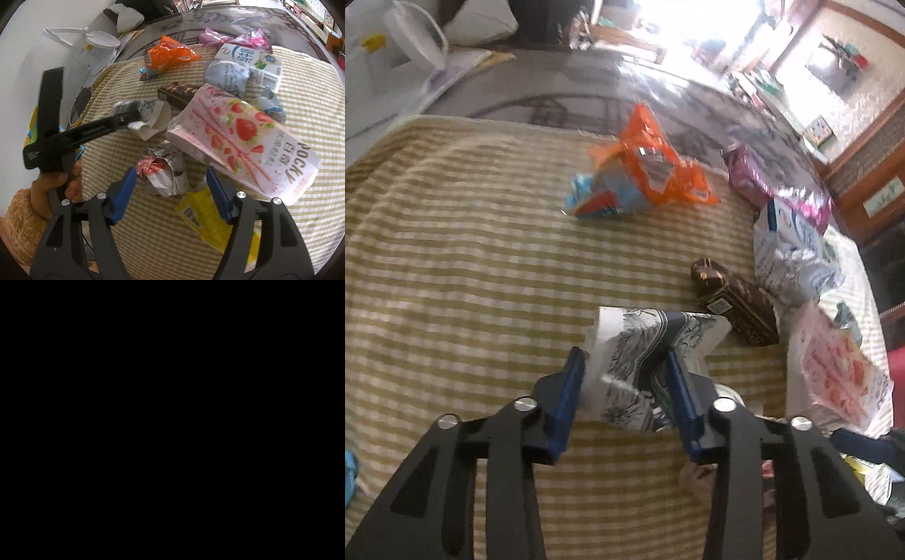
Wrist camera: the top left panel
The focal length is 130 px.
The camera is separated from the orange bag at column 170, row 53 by 9 inches.
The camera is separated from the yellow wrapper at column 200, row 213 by 5 inches.
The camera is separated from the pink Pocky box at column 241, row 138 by 4 inches.
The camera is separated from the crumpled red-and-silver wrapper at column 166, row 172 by 6 inches.
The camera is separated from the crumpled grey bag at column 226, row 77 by 6 inches.
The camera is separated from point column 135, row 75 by 12 inches.
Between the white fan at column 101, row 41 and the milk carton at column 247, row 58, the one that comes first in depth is the milk carton.
